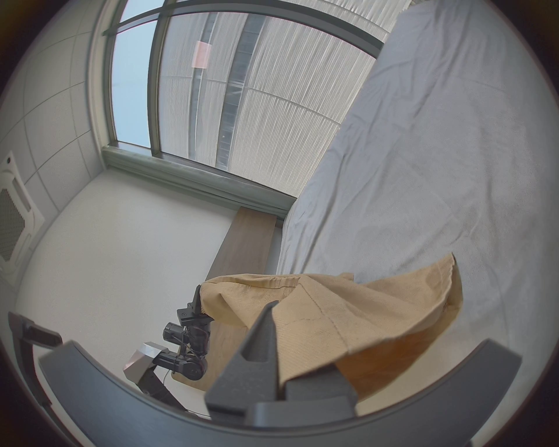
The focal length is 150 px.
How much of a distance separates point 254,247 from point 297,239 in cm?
47.4

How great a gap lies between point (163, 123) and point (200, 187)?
803 mm

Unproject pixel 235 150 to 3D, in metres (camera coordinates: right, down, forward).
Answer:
(-0.390, -0.663, 1.256)

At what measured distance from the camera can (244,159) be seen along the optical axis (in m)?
1.31

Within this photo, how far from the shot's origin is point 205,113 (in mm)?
1033

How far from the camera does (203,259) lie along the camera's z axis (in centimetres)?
112.3

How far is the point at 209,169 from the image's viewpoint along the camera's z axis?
139.4 cm

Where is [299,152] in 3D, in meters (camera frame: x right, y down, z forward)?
(0.166, -0.591, 1.176)

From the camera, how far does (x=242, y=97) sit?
0.92 m

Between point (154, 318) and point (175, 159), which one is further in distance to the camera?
point (175, 159)

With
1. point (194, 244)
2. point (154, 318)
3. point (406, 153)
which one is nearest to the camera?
point (406, 153)

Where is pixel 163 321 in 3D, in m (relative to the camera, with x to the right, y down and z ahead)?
(-0.773, 0.650, 0.746)

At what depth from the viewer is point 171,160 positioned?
4.396 feet

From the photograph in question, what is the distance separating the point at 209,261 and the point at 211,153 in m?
1.01

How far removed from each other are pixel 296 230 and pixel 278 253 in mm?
415

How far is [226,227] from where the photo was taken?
1.40m

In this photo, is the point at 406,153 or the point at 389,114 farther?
the point at 389,114

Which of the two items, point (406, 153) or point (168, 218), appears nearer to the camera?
point (406, 153)

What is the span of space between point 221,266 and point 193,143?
47.04 inches

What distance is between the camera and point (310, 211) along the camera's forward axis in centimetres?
87.7

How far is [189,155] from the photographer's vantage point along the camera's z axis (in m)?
1.36

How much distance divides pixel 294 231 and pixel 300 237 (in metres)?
0.16

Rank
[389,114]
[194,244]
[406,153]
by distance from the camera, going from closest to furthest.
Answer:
1. [406,153]
2. [389,114]
3. [194,244]
